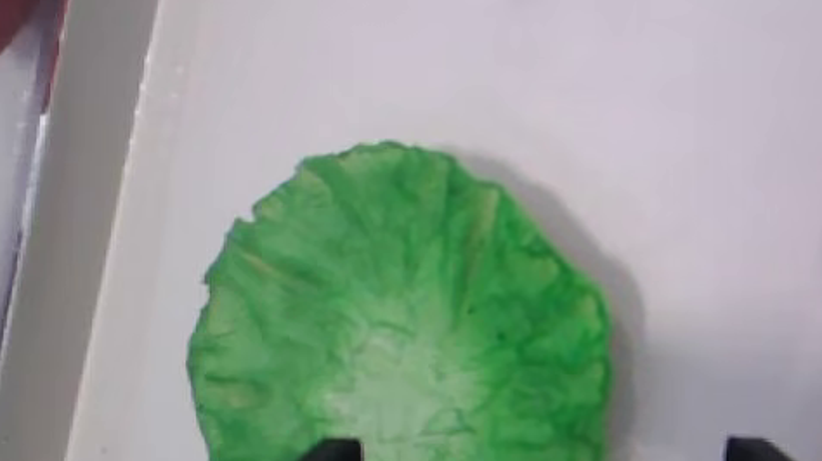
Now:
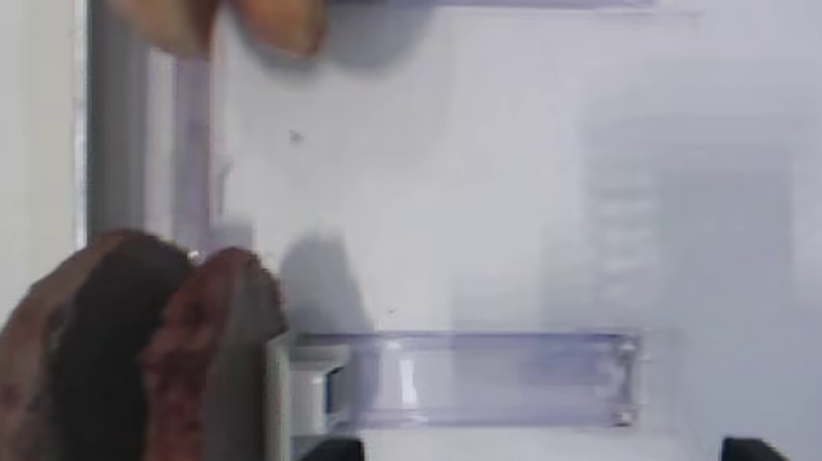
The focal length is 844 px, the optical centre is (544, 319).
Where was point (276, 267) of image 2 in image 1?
out of view
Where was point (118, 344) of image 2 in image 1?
out of view
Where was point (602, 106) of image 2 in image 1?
out of view
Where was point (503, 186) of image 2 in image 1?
out of view
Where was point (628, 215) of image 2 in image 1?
out of view
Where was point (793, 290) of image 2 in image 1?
out of view
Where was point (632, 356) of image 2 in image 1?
out of view
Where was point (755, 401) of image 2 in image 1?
out of view
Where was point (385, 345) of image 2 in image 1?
out of view
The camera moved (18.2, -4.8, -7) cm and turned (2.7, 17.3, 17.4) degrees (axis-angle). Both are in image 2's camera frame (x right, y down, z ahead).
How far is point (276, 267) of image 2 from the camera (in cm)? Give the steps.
In image 1: out of view, so can't triangulate
Estimated depth ≈ 29.6 cm
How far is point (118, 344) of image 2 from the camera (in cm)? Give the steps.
In image 1: out of view, so can't triangulate
Estimated depth ≈ 21.8 cm
